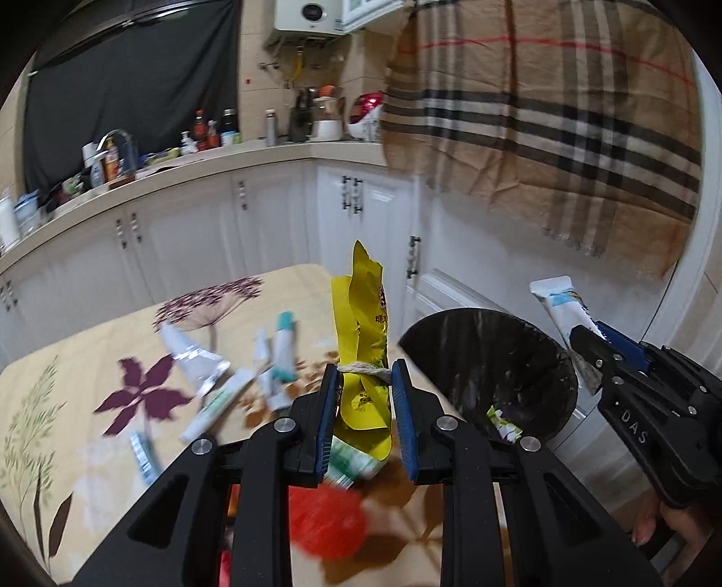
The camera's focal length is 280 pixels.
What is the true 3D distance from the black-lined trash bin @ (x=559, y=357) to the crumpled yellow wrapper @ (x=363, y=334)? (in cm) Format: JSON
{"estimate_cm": 38.4}
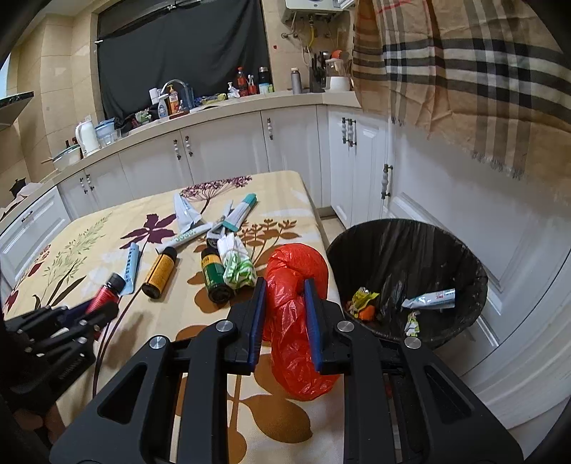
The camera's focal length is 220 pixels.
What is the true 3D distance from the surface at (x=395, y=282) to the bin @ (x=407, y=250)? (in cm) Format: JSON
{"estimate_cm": 6.8}
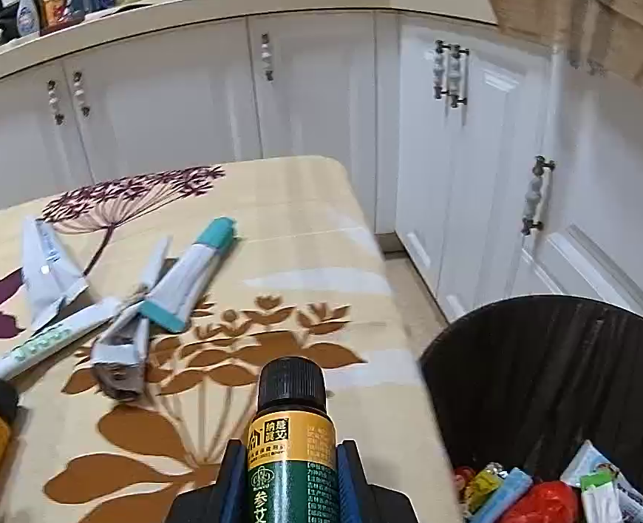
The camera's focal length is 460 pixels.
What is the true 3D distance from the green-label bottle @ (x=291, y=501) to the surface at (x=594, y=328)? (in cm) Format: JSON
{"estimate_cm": 33.5}
